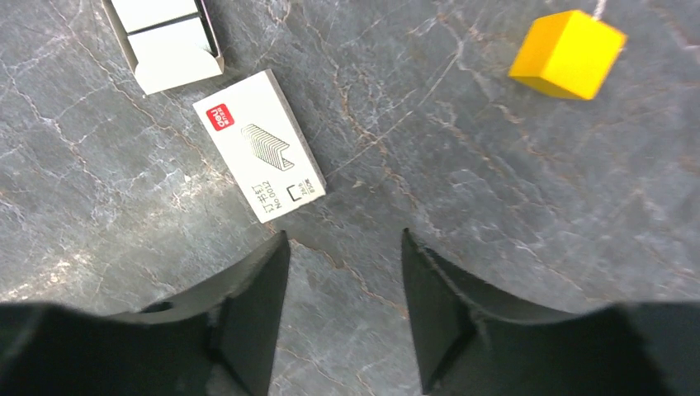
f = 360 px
Question: At what distance from the camera does the staple box @ (259, 144) appear?
Answer: Roughly 13.8cm

Question: I wonder if the surface at (543, 283) is further away from the camera than the surface at (21, 214).
Answer: Yes

Question: I need the actual distance from the staple box @ (259, 144) to the surface at (29, 99), not the on-screen one.
Answer: Roughly 9.3cm

Question: What's the depth to the surface at (375, 55)?
Answer: Roughly 14.9cm

